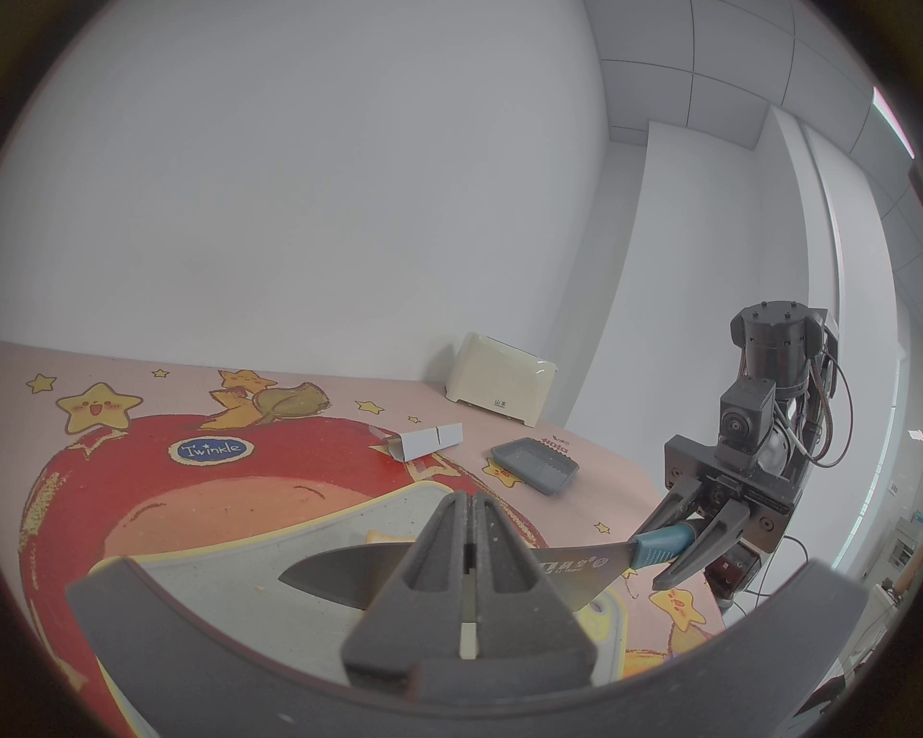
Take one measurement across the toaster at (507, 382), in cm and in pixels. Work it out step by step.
True size ≈ 23.5 cm
Edges: (454, 363), (546, 397)
Apparent size = √((546 - 454)² + (397 - 363)²) = 98 px
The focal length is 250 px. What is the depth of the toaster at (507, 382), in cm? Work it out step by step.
Depth = focal length · true size / apparent size = 250 · 23.5 / 98 = 59.9 cm
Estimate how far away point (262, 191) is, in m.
0.211
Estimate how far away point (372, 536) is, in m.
0.133
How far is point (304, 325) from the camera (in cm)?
33.5
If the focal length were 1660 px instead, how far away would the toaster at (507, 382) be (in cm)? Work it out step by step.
Depth = focal length · true size / apparent size = 1660 · 23.5 / 98 = 398.1 cm
